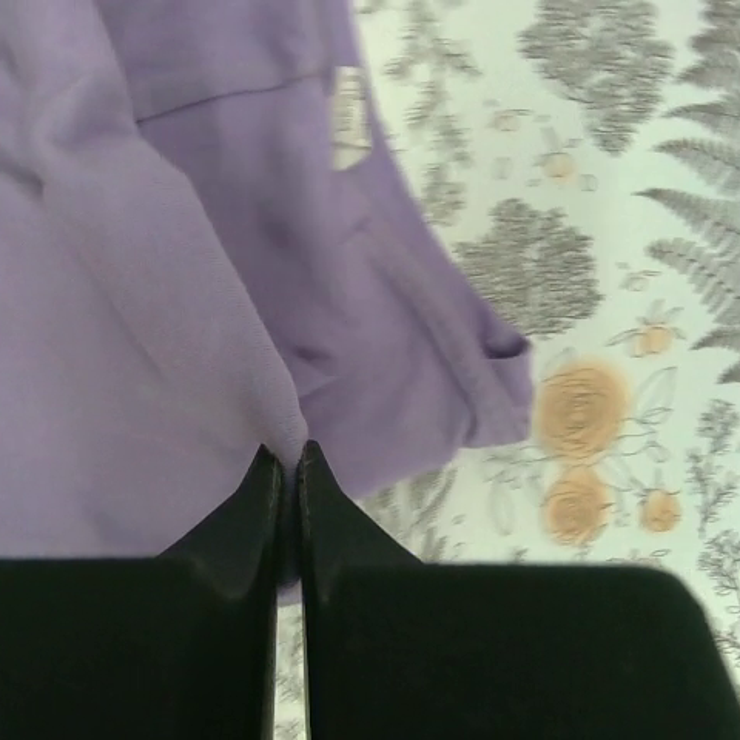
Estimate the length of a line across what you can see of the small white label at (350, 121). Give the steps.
Real span ≈ 3.6 cm
Edge pixels: (348, 66), (352, 165)
Apparent span = √((352 − 348)² + (165 − 66)²) = 99 px
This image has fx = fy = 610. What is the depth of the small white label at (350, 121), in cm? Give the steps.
Depth = focal length × real span ÷ apparent span = 610 × 3.6 ÷ 99 = 22.2 cm
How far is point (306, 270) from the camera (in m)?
0.217
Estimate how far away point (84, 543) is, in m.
0.212
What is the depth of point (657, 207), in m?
0.236
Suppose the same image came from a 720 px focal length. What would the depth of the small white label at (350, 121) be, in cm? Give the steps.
Depth = focal length × real span ÷ apparent span = 720 × 3.6 ÷ 99 = 26.2 cm
